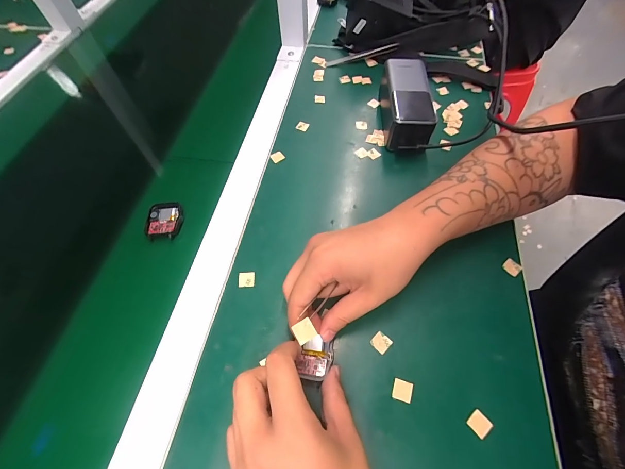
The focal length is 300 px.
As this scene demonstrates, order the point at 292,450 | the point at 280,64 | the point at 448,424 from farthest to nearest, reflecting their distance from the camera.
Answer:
the point at 280,64, the point at 448,424, the point at 292,450

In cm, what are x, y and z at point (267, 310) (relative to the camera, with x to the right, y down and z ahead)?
(-4.4, 7.3, 29.0)

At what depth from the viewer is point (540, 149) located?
28.3 cm

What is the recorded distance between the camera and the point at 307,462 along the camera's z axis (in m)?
0.171

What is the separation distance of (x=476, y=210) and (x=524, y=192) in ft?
0.189

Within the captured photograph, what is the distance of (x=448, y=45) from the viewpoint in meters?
0.500

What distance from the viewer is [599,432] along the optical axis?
197 mm

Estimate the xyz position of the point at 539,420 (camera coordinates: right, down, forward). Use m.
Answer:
(0.186, 0.152, 0.244)

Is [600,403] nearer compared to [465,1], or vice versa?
[600,403]

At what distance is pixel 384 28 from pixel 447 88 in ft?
0.459

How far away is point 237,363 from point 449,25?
1.840ft

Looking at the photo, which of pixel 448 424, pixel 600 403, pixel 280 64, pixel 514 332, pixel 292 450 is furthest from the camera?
pixel 280 64

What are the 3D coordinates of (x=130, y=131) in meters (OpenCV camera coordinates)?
(-0.470, -0.267, 0.769)

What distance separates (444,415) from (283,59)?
21.27 inches

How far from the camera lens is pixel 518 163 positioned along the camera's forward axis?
0.917ft

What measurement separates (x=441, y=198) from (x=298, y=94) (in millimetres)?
293

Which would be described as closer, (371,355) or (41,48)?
(371,355)

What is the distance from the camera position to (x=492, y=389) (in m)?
0.253

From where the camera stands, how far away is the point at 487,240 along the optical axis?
317mm

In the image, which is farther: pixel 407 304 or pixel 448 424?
pixel 407 304

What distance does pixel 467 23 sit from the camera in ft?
1.536

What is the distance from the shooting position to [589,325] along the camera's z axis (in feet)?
0.741

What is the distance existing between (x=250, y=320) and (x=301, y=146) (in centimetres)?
23.9
